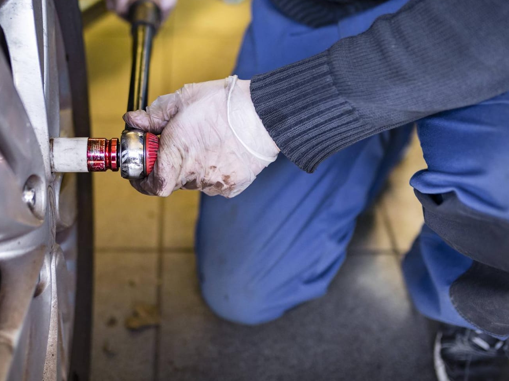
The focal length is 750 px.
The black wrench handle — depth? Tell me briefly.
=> 93.9 cm.
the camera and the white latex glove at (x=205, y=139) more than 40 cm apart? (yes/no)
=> Yes
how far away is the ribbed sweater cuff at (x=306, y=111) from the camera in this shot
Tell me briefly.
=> Looks like 74.0 cm.
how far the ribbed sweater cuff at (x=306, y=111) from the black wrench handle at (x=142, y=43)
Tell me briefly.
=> They're about 28.3 cm apart.
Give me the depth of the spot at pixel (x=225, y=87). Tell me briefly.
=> Depth: 77.3 cm.
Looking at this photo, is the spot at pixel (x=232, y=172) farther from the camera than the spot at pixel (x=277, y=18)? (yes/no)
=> No
